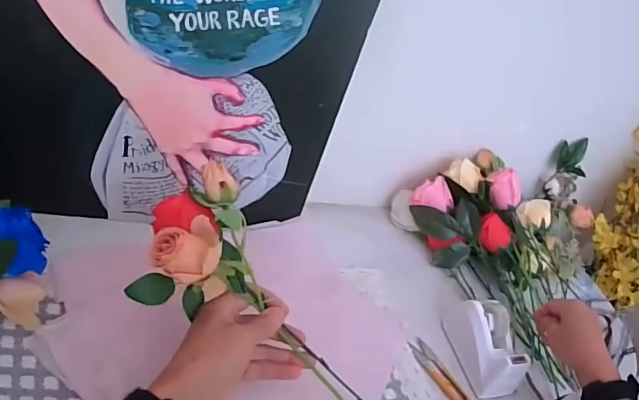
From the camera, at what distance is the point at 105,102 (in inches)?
16.97

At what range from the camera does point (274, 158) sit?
1.753 feet

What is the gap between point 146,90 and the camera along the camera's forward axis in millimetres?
440

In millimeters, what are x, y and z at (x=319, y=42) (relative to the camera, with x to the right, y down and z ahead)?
(-1, -157, 476)

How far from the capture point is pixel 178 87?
0.45 metres

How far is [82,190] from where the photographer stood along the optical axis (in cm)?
47.4

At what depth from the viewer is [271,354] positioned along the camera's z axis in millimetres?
389

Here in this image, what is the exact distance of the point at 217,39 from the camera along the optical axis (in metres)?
0.44

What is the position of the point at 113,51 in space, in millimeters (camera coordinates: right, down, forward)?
(-188, -134, 406)

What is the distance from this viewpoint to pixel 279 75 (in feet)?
1.58

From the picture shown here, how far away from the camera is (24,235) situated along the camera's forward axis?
323 mm
